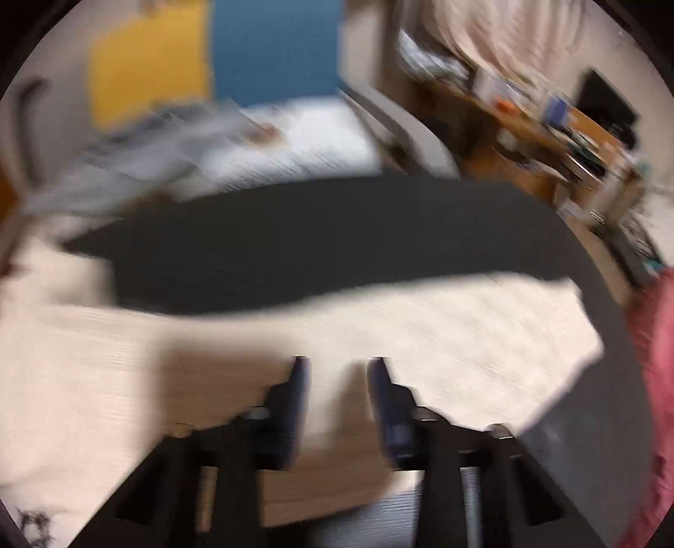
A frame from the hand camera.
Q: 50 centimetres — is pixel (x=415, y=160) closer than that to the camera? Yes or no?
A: Yes
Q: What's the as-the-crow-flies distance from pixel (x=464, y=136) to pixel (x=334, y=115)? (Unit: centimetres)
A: 67.6 centimetres
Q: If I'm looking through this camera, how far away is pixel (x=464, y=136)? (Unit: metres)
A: 0.833 metres
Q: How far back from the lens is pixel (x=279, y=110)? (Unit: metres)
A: 0.490 metres
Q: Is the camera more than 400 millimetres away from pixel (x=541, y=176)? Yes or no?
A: Yes
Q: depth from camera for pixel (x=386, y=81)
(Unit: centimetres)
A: 75.4 centimetres
